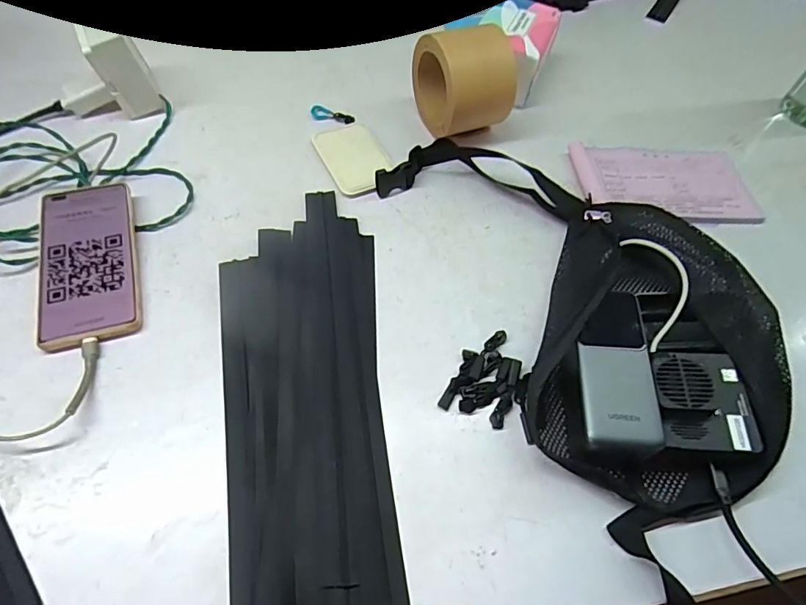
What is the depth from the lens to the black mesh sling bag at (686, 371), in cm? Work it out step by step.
Opposite edges: (662, 209), (662, 515)
True size parallel to the image plane ≈ 25.4 cm
Apparent size = 515 - 209 = 306 px
Focal length ≈ 470 px
Distance from the camera = focal length · true size / apparent size = 470 · 25.4 / 306 = 39.0 cm
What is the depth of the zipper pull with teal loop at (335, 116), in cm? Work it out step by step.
Opposite edges: (310, 112), (355, 117)
True size parallel to the image plane ≈ 5.4 cm
Apparent size = √((355 - 310)² + (117 - 112)²) = 45 px
Distance from the camera = focal length · true size / apparent size = 470 · 5.4 / 45 = 56.4 cm
